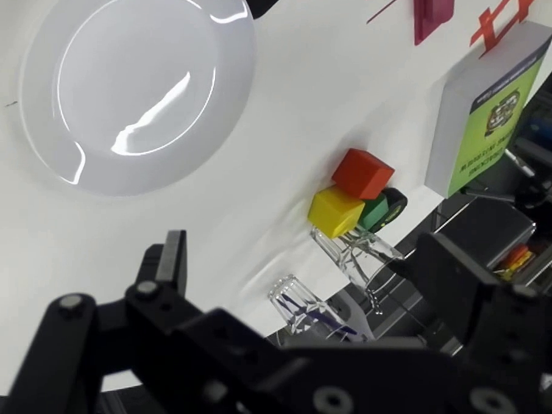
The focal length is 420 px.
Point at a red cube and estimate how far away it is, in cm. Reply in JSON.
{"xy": [362, 175], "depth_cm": 54.2}
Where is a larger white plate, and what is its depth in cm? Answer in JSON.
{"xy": [140, 62], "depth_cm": 30.4}
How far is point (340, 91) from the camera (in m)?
0.466
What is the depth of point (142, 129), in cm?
33.9
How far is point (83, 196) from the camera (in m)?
0.350
